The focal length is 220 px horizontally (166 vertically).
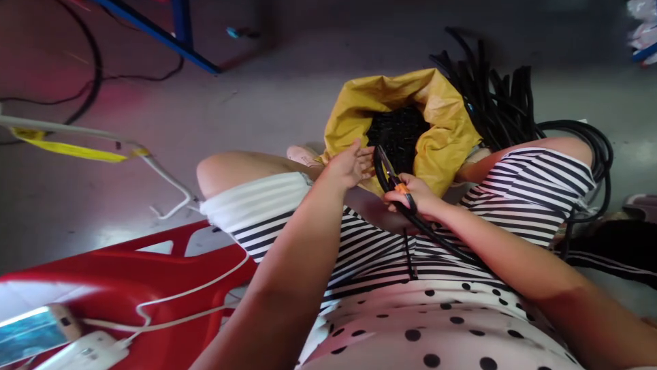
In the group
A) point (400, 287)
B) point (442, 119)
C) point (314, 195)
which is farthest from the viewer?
point (442, 119)

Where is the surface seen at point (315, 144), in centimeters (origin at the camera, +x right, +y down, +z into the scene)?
(-3.8, -20.2, 90.2)

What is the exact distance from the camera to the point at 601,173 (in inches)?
21.73

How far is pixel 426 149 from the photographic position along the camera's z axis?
58.9 centimetres

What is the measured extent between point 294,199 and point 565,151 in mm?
453

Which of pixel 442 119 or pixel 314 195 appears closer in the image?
pixel 314 195

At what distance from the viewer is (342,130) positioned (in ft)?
2.097

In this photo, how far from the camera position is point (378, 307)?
247mm

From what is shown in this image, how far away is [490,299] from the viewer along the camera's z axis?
204mm

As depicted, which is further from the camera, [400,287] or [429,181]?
[429,181]

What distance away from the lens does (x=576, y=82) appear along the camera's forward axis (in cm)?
61.0

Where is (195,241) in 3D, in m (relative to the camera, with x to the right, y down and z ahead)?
(-0.457, 0.280, 1.031)

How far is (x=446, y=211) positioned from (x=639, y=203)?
1058 millimetres

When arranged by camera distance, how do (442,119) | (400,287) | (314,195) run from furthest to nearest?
(442,119)
(314,195)
(400,287)

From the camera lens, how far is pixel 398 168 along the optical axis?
2.293ft

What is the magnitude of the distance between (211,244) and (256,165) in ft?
2.430

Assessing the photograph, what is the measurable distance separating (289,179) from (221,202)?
0.098 metres

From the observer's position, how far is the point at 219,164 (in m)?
0.402

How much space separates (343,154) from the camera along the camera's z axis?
411 millimetres

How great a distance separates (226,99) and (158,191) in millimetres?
525

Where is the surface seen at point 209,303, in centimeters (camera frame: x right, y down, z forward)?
(-20.2, 28.7, 49.0)

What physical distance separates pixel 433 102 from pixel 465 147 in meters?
0.225
